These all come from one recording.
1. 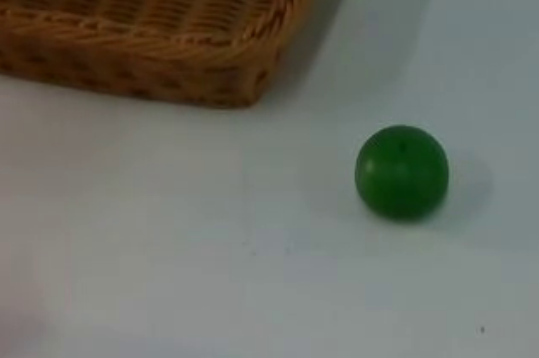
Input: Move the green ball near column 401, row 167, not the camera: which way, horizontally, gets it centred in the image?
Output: Left.
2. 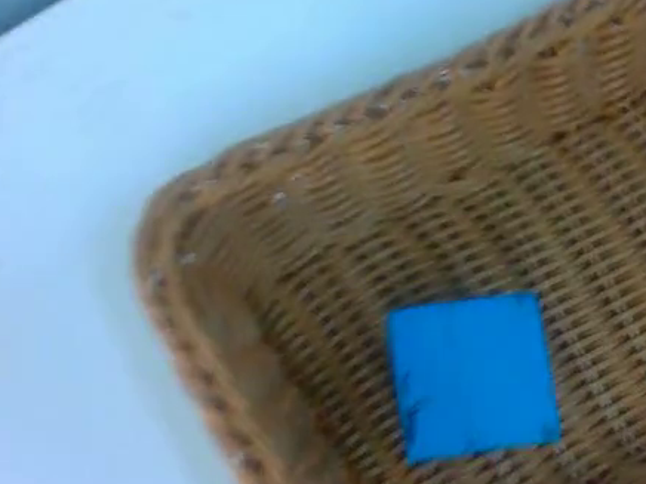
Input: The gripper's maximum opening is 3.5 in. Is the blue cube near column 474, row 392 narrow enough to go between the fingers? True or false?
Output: True.
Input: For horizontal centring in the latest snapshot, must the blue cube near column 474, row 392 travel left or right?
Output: Left.
